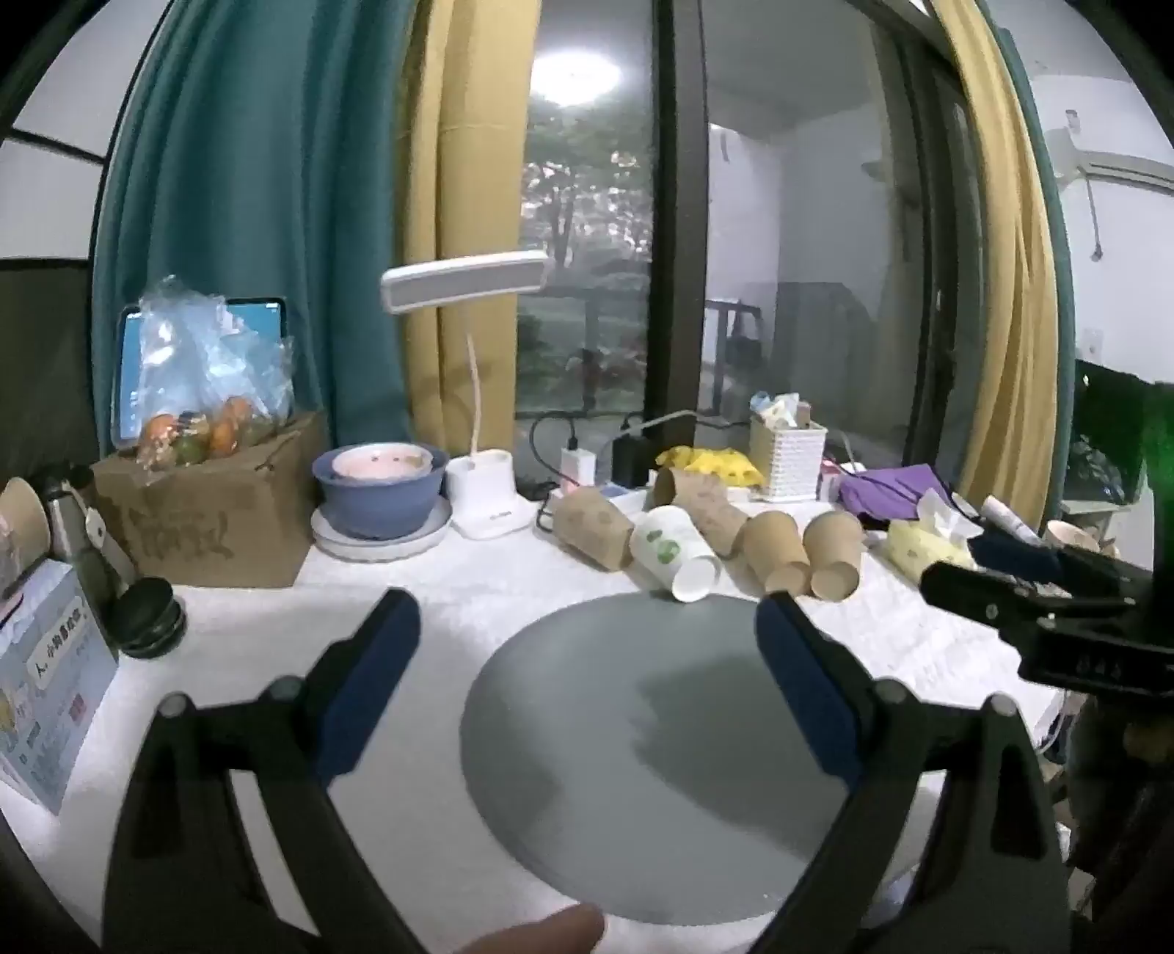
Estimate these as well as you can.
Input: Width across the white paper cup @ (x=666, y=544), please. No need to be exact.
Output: 6 cm
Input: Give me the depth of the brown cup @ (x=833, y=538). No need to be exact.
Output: 41 cm
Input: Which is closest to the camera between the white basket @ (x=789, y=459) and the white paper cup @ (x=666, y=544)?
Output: The white paper cup
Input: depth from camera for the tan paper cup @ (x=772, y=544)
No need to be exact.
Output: 42 cm
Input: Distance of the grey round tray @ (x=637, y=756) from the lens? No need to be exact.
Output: 24 cm
